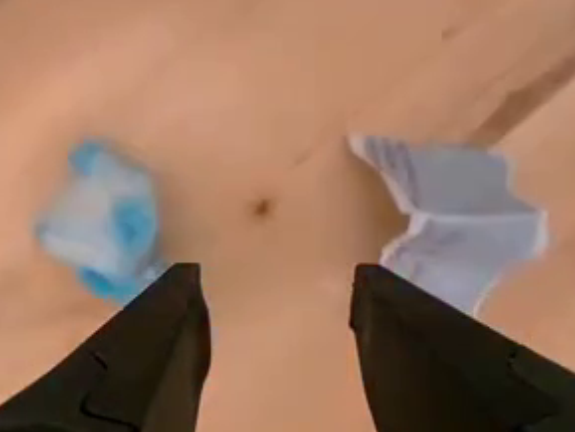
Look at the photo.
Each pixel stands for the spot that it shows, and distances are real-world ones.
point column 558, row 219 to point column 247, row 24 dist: 5.8 inches
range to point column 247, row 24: 10.0 inches
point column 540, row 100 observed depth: 10.6 inches
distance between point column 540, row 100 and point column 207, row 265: 5.9 inches
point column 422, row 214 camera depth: 10.0 inches
